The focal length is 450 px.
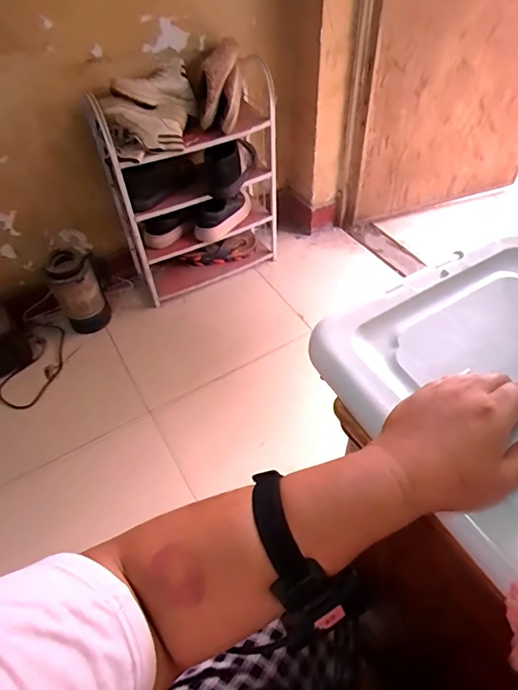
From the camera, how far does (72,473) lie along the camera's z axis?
1211 mm

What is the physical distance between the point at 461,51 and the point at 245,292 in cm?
106.5

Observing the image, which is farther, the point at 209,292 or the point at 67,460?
the point at 209,292

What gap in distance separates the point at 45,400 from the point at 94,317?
294 mm

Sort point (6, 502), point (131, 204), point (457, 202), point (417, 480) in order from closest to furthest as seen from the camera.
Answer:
point (417, 480), point (6, 502), point (131, 204), point (457, 202)

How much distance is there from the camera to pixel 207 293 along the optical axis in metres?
1.620

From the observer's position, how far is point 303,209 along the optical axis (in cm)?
178.3

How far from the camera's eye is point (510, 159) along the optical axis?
5.954ft

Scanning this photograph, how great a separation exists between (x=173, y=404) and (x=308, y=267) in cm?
73.2

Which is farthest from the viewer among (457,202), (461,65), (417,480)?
(457,202)

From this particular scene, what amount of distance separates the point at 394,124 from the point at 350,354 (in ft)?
4.757

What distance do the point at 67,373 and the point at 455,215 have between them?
163.7 cm

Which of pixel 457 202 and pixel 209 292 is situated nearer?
pixel 209 292

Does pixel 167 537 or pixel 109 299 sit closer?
pixel 167 537

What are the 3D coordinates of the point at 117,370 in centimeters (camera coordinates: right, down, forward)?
(-45.5, 8.3, 144.5)

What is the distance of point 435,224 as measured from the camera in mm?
1860

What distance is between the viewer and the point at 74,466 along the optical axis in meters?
1.215

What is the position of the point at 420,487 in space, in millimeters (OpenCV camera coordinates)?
(109, 96, 304)

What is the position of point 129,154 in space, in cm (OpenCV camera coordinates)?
(-35.2, -52.0, 122.6)

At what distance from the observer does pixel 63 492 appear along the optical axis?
1197mm

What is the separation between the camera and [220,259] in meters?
1.621

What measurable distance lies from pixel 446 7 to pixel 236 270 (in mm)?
1037

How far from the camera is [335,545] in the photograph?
306mm
